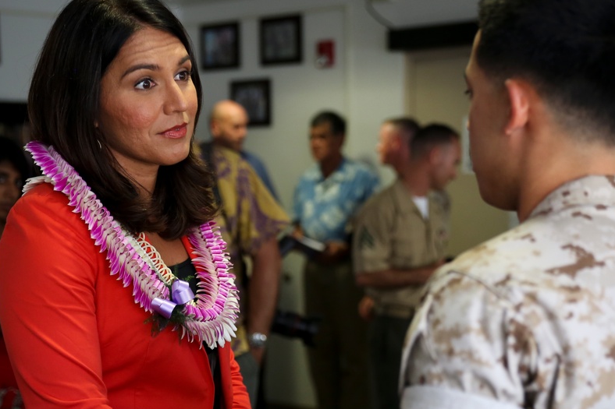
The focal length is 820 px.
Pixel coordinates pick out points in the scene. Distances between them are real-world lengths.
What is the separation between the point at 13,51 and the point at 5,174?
3.92 metres

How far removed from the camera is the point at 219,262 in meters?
1.62

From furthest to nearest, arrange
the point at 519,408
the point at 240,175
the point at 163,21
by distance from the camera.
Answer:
the point at 240,175
the point at 163,21
the point at 519,408

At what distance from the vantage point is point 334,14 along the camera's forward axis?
598 cm

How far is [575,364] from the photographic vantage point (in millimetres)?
910

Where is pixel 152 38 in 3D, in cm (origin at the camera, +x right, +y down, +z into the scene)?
(-27, -29, 145)

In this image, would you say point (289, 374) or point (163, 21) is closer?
point (163, 21)

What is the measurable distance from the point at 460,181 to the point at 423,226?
1.41 m

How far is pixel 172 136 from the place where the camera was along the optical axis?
1478mm

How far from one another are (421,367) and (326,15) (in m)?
5.32

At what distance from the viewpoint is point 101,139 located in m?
1.44

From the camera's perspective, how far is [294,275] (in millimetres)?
6145

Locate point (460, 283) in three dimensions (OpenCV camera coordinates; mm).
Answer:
(174, 91, 929)

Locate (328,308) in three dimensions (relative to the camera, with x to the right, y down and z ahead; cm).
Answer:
(14, 71, 555)

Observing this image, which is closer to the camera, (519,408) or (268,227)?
(519,408)

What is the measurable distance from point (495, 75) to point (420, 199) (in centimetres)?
331

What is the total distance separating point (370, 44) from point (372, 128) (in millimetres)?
595

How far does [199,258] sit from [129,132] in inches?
11.6

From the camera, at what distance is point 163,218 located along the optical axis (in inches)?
60.7

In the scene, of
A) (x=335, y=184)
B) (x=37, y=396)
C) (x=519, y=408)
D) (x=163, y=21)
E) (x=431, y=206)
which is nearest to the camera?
(x=519, y=408)

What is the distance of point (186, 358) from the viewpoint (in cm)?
143

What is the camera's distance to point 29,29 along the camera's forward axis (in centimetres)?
633
